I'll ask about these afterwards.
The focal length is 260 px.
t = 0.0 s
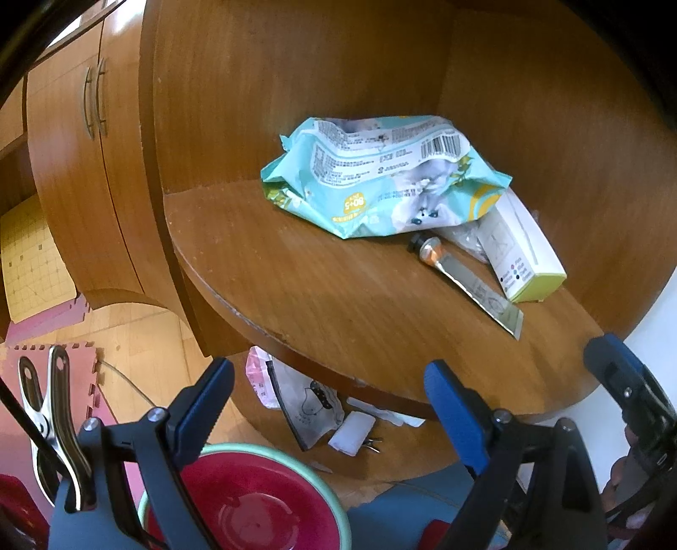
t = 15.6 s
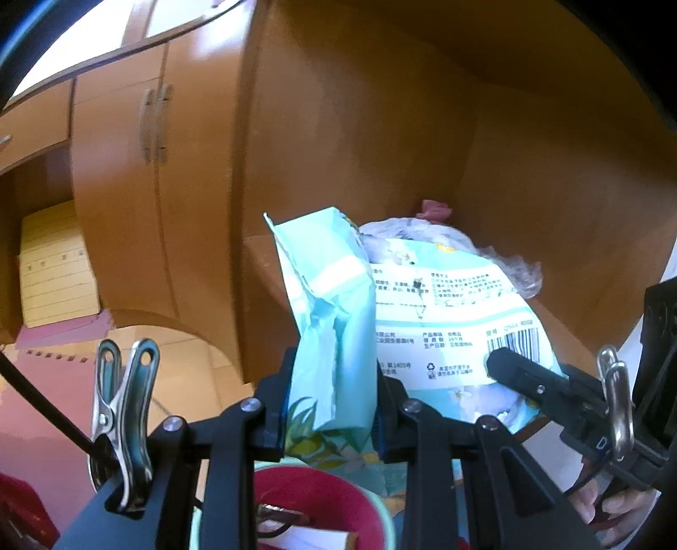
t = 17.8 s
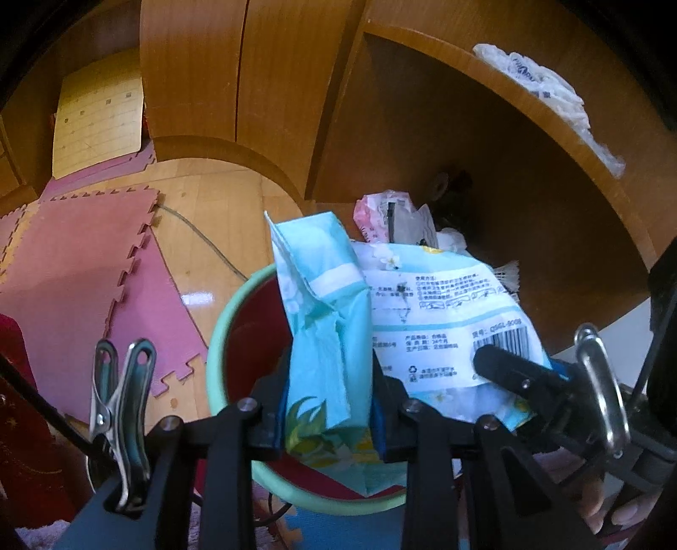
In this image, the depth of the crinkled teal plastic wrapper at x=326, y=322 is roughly 97 mm.
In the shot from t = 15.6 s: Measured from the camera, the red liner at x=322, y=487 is 297 mm away.
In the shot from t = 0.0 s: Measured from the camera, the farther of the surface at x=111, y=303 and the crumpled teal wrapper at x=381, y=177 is the surface at x=111, y=303.
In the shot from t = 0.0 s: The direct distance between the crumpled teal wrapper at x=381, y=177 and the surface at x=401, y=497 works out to 581 mm.
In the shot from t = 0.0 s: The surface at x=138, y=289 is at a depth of 525 mm.
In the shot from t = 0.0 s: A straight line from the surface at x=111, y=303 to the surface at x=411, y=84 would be 887 mm long.
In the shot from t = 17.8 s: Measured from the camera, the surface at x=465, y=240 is 485 mm away.
